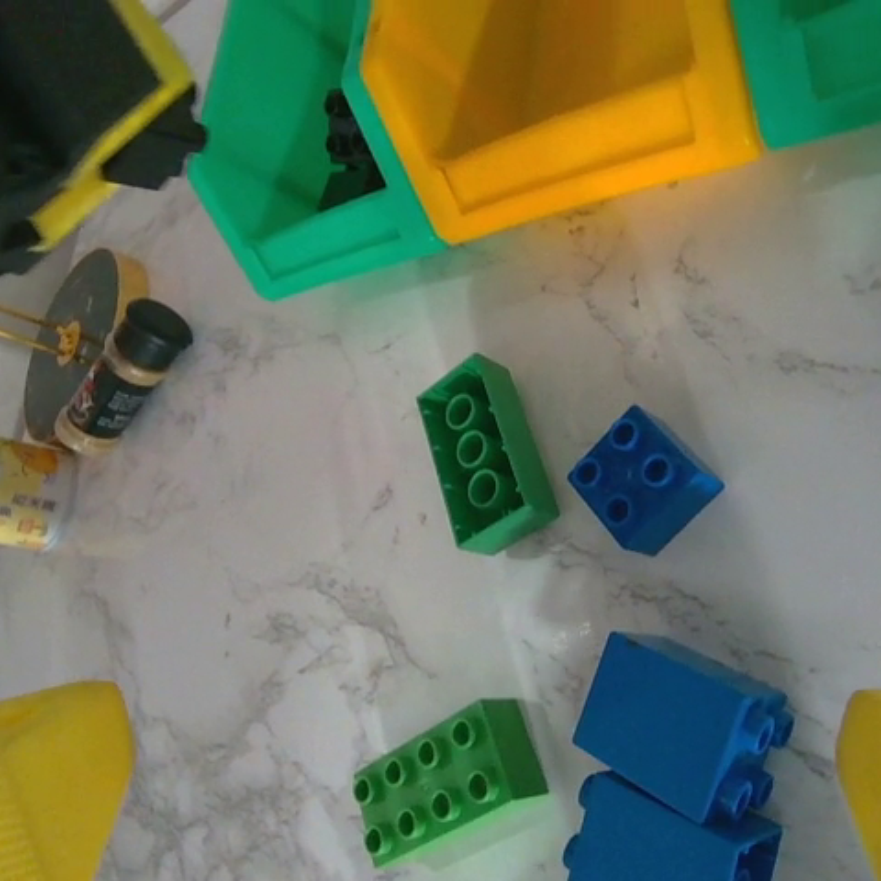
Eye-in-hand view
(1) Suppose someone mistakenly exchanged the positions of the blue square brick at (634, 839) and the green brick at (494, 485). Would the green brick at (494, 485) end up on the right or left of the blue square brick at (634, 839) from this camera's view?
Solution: Right
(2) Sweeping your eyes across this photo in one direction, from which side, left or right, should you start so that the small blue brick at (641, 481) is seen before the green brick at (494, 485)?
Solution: Right
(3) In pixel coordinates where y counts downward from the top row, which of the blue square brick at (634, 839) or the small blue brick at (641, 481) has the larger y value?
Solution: The blue square brick
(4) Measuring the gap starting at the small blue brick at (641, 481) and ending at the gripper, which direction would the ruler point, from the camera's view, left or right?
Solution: Left
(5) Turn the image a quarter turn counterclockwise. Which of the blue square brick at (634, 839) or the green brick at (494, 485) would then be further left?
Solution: The green brick
